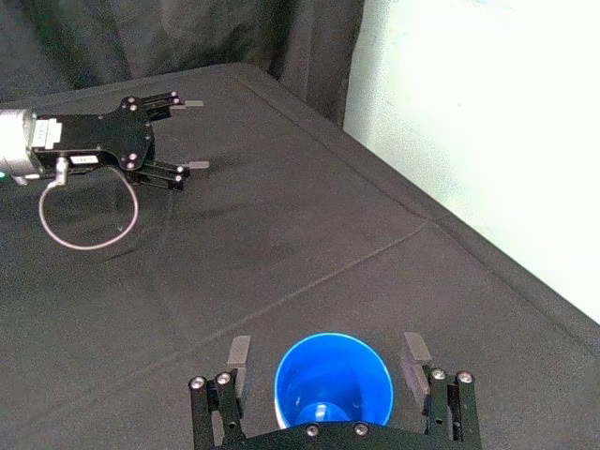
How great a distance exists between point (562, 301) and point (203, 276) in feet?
1.192

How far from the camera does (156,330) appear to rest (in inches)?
13.13

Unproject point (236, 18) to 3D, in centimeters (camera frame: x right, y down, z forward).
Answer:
(-13.1, -41.6, 71.7)

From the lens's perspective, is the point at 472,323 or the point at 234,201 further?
the point at 234,201

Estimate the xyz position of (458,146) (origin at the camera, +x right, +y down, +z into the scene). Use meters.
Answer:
(0.311, -0.169, 0.737)

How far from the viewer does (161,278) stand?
37.5 cm

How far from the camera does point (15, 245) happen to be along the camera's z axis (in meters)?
0.400

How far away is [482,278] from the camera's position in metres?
0.386

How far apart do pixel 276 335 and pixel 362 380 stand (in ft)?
0.336

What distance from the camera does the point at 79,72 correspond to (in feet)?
2.227

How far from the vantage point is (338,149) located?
55.9cm

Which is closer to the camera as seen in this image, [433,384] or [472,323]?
[433,384]

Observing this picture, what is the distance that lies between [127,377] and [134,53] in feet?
2.061

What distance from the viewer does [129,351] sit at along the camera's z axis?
1.045ft

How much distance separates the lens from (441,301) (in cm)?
36.5

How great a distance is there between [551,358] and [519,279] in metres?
0.088

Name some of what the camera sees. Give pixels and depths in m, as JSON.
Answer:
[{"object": "blue cup", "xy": [333, 382], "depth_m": 0.274}]

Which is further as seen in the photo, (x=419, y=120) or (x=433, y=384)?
(x=419, y=120)
